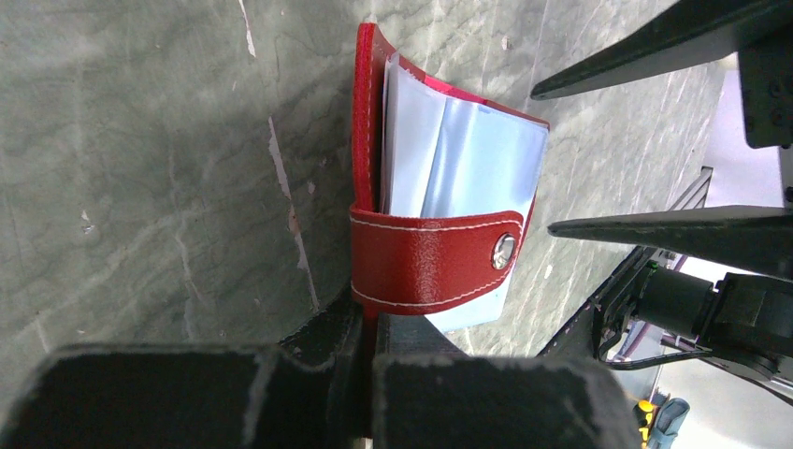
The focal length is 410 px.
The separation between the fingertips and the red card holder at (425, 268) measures 63 mm.
